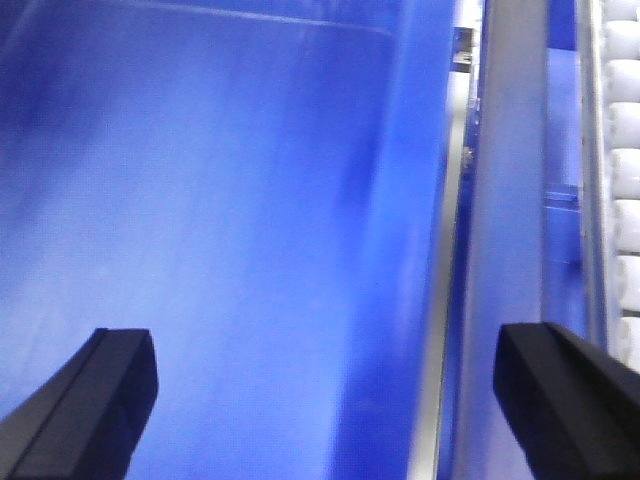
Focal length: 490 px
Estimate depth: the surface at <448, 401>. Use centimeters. 19.4
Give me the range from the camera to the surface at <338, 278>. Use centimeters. 26.8
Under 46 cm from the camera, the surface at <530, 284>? Yes
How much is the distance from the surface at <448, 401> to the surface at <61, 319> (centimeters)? 19.7
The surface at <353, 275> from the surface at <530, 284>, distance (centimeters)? 8.8
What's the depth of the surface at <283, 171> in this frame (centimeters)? 29.5
